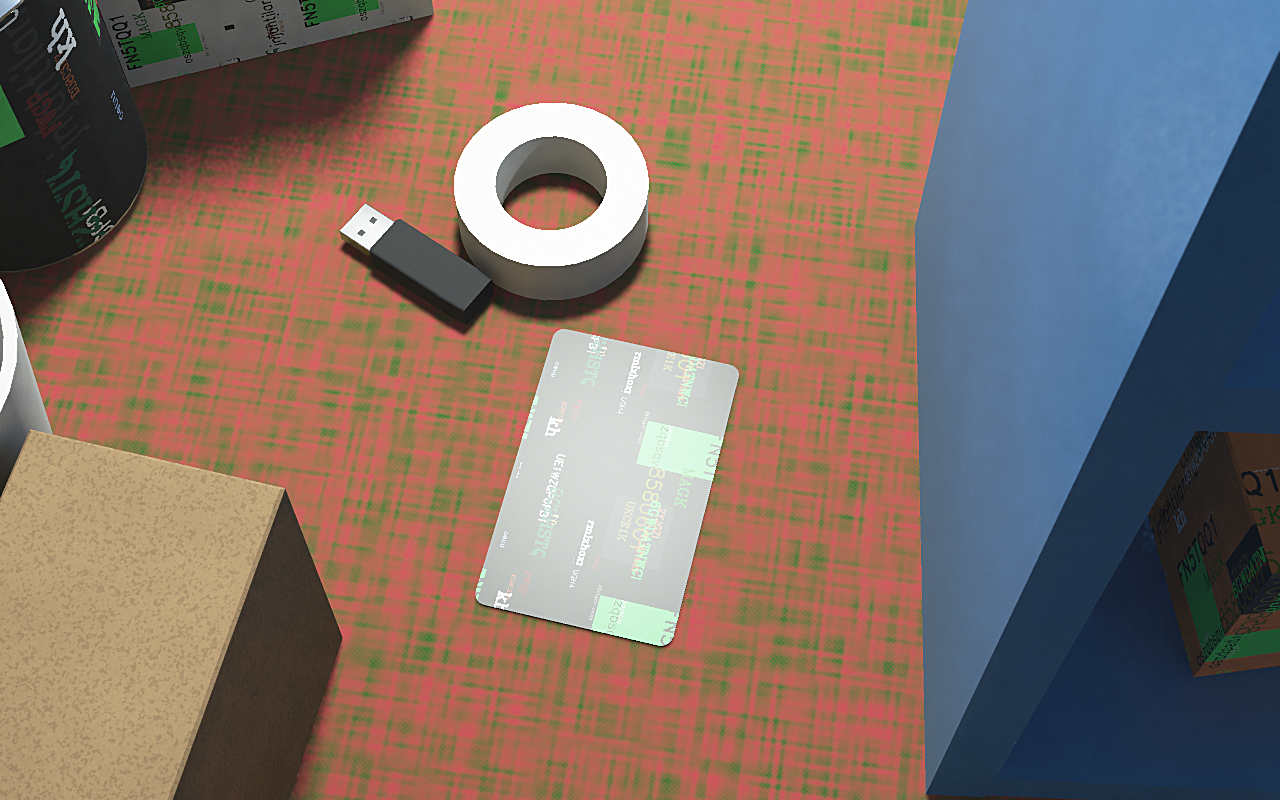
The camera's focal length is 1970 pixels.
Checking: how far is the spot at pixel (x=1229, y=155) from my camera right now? 24.4 cm
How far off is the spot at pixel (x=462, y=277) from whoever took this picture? 55.8 cm
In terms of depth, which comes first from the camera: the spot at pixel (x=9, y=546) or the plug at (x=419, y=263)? The spot at pixel (x=9, y=546)
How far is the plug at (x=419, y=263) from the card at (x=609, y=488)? 8.6 cm
